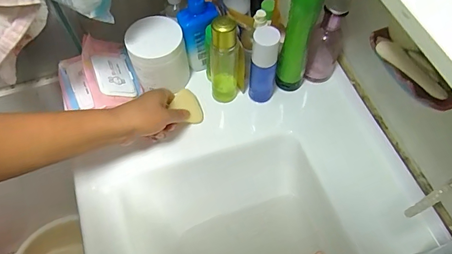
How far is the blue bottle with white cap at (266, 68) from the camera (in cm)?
56.0
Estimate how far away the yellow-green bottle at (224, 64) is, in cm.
55.1
